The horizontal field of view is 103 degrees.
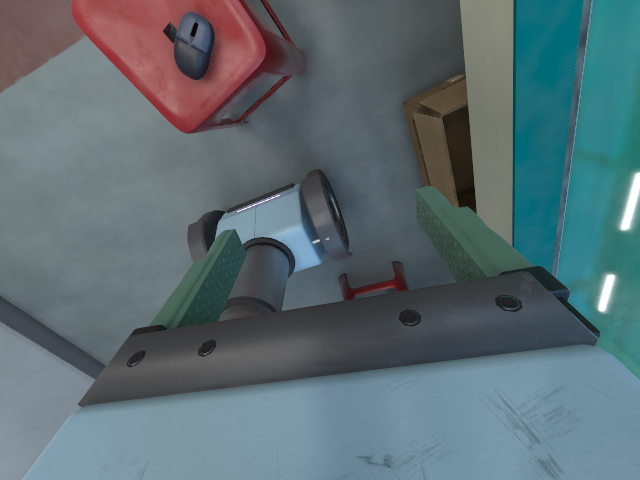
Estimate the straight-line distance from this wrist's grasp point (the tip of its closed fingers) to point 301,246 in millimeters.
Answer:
680

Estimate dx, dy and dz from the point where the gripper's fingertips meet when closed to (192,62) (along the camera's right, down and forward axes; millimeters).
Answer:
(-243, -325, 325)

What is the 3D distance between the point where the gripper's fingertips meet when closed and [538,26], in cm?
28.2

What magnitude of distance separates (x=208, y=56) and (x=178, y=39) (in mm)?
52

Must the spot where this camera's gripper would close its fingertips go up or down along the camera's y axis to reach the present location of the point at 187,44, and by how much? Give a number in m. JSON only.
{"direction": "up", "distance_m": 0.347}

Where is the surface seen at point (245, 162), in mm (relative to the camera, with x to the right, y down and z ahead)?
(-309, -322, 1051)

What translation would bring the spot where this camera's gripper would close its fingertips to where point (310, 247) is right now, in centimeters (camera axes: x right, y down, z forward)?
(-3.4, 3.4, 68.0)

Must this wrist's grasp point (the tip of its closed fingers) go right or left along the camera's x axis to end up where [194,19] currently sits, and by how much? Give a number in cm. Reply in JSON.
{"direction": "left", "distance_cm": 22.7}

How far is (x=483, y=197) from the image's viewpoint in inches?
16.15

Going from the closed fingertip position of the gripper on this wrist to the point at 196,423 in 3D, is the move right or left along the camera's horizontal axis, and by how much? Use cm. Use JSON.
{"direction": "left", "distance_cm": 2.6}

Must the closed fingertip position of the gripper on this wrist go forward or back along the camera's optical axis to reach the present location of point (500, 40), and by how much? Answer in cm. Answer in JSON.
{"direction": "forward", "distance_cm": 10.7}

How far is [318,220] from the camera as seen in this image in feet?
2.640

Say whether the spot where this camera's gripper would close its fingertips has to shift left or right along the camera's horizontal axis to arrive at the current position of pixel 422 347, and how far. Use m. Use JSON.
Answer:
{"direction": "right", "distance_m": 0.018}

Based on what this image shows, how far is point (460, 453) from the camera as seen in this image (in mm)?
36

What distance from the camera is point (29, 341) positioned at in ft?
5.098

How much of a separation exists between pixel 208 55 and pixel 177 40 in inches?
2.10

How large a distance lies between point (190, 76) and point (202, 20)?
0.314 feet

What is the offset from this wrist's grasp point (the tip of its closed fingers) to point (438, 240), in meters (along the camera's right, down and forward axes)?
(0.052, 0.010, -0.037)

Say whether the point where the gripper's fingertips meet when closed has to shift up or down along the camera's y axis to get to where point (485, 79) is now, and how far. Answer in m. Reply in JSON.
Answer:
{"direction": "up", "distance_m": 0.183}

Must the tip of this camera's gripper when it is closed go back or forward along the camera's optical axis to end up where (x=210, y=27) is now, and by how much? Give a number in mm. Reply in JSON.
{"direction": "forward", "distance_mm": 310}
